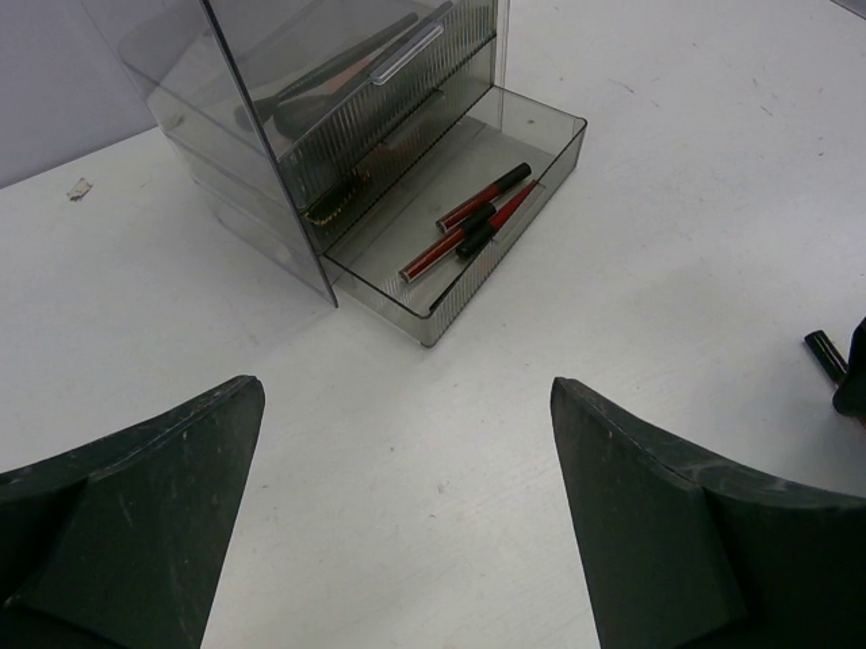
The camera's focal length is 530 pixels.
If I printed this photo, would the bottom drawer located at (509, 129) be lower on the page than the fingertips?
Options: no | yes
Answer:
no
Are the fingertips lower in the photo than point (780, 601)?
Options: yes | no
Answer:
no
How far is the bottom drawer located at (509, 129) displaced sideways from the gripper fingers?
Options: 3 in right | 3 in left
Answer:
3 in right
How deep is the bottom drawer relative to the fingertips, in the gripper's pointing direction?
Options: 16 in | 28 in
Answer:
16 in
